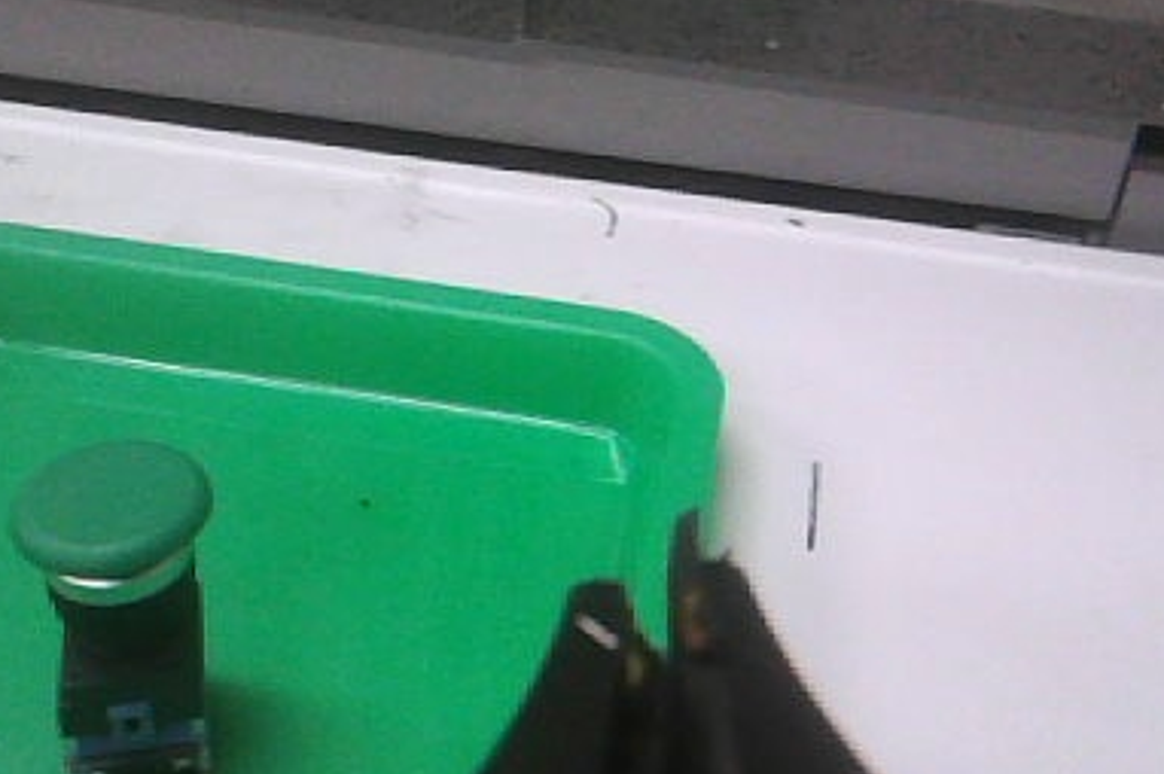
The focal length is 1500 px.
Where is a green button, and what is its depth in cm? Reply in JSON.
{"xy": [111, 507], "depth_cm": 30.3}
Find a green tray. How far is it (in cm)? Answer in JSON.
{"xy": [431, 455], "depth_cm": 43.4}
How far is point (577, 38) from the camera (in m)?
0.539
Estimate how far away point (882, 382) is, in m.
0.484
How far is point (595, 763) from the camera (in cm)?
8.4
